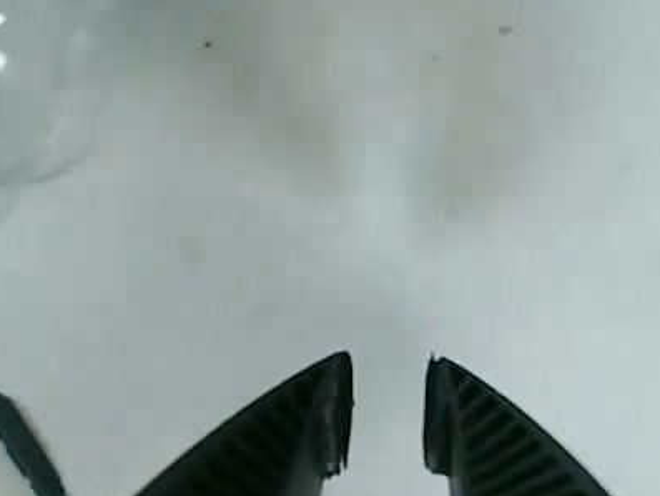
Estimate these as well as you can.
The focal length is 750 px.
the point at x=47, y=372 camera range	20.9 centimeters.
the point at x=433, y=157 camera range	14.0 centimeters.
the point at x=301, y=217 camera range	15.6 centimeters.
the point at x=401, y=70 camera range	13.5 centimeters.
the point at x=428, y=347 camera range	16.0 centimeters.
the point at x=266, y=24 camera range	14.1 centimeters.
